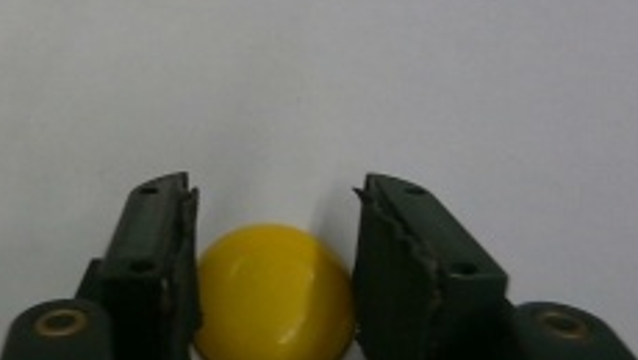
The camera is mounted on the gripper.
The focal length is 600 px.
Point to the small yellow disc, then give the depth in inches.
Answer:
<273, 303>, 3.5 inches
